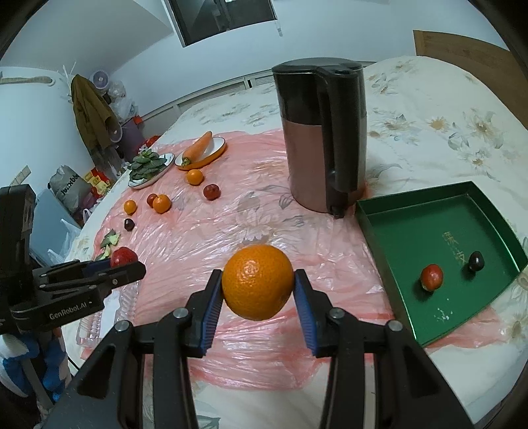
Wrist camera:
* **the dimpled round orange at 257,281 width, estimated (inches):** 1.5
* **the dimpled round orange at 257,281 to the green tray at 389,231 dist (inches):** 9.8
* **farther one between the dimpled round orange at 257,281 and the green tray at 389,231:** green tray
